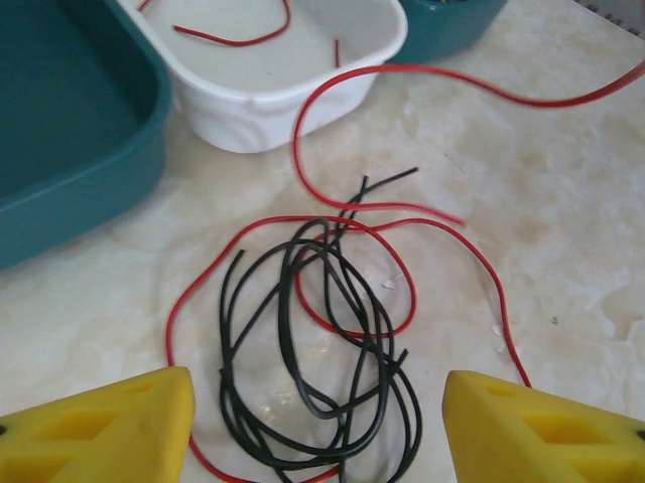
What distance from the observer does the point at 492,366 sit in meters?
0.232

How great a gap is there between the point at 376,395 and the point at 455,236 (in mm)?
120

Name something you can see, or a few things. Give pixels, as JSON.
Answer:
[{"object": "red cable", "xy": [463, 238]}]

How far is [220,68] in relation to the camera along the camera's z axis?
293mm

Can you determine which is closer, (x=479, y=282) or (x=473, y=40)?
(x=479, y=282)

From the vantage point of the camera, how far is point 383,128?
0.986 feet

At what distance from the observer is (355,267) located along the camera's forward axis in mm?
244

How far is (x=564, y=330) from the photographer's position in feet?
0.828

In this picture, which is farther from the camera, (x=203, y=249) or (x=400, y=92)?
(x=400, y=92)

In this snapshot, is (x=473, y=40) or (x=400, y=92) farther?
(x=473, y=40)

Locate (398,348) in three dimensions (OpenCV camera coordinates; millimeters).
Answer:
(47, 59, 227)

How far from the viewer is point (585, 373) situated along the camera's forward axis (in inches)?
9.50

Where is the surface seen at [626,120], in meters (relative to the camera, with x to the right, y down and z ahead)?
(0.288, -0.116, 0.363)

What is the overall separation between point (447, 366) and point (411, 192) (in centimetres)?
11.9

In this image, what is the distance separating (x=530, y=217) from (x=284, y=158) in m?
0.184

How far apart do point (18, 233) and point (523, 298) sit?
0.929 ft

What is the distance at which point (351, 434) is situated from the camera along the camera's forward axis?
20.1 centimetres

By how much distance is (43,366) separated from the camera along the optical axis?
7.45 inches
